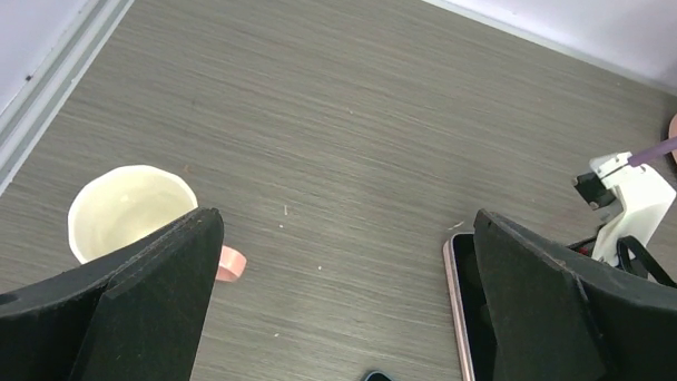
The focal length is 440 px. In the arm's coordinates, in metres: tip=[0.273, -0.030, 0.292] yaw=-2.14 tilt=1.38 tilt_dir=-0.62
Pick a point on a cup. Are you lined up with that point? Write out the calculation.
Cup: pixel (117, 212)
Going straight down, the gripper lands at: (274, 335)
Gap right in the image ≈ -0.121 m
Gap up in the image ≈ 0.061 m
Image right, in the arm's axes = (cos(yaw), sin(yaw)) = (cos(-2.14), sin(-2.14)) = (-0.539, -0.842)
Image up, in the arm's axes = (-sin(yaw), cos(yaw)) = (0.842, -0.539)
Move = gap right × image right + gap up × image up = -0.121 × (-0.539, -0.842) + 0.061 × (0.842, -0.539) = (0.117, 0.069) m
Target = tip + move = (0.273, -0.030) + (0.117, 0.069) = (0.390, 0.039) m
Length of the move = √(0.117² + 0.069²) = 0.136 m
Lined up (within 0.02 m)? 0.136 ≥ 0.02, so no
